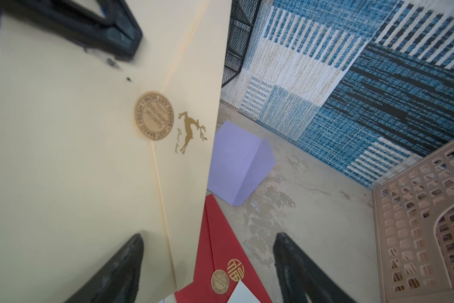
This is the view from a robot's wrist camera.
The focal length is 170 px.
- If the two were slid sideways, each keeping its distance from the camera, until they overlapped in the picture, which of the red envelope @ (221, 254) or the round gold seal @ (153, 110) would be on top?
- The round gold seal
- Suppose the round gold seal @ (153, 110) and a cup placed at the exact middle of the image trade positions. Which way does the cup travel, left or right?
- Left
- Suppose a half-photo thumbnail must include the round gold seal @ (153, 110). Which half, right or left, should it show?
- Left
